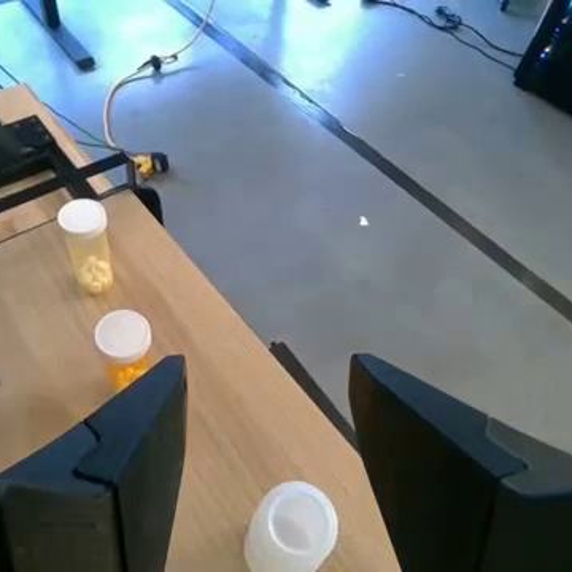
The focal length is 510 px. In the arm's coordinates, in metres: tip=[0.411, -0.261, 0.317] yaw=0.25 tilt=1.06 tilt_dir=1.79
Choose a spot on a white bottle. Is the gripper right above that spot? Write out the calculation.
White bottle: at (296, 526)
Where the gripper would land: (231, 561)
Offset right in the image ~ 0.021 m
Offset up in the image ~ -0.001 m
Image right, in the arm's axes = (cos(yaw), sin(yaw)) = (cos(0.25), sin(0.25)) = (0.969, 0.247)
Image up, in the arm's axes = (-sin(yaw), cos(yaw)) = (-0.247, 0.969)
Move = offset right * image right + offset up * image up = 0.021 * (0.969, 0.247) + (-0.001) * (-0.247, 0.969) = (0.021, 0.004) m
New position = tip + move = (0.411, -0.261) + (0.021, 0.004) = (0.432, -0.257) m
Distance to move = sqrt(0.021**2 + 0.004**2) = 0.021 m
Lined up (within 0.02 m)? 0.021 >= 0.02, so no
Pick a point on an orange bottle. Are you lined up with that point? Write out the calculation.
Orange bottle: at (124, 343)
Where the gripper would land: (231, 561)
Offset right in the image ~ -0.059 m
Offset up in the image ~ 0.093 m
Image right, in the arm's axes = (cos(yaw), sin(yaw)) = (cos(0.25), sin(0.25)) = (0.969, 0.247)
Image up, in the arm's axes = (-sin(yaw), cos(yaw)) = (-0.247, 0.969)
Move = offset right * image right + offset up * image up = -0.059 * (0.969, 0.247) + 0.093 * (-0.247, 0.969) = (-0.080, 0.076) m
New position = tip + move = (0.411, -0.261) + (-0.080, 0.076) = (0.331, -0.185) m
Distance to move = sqrt((-0.080)**2 + 0.076**2) = 0.110 m
Lined up (within 0.02 m)? 0.110 >= 0.02, so no
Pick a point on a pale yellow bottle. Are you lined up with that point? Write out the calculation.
Pale yellow bottle: at (86, 240)
Where the gripper would land: (231, 561)
Offset right in the image ~ -0.086 m
Offset up in the image ~ 0.150 m
Image right, in the arm's axes = (cos(yaw), sin(yaw)) = (cos(0.25), sin(0.25)) = (0.969, 0.247)
Image up, in the arm's axes = (-sin(yaw), cos(yaw)) = (-0.247, 0.969)
Move = offset right * image right + offset up * image up = -0.086 * (0.969, 0.247) + 0.150 * (-0.247, 0.969) = (-0.120, 0.124) m
New position = tip + move = (0.411, -0.261) + (-0.120, 0.124) = (0.291, -0.137) m
Distance to move = sqrt((-0.120)**2 + 0.124**2) = 0.173 m
Lined up (within 0.02 m)? 0.173 >= 0.02, so no
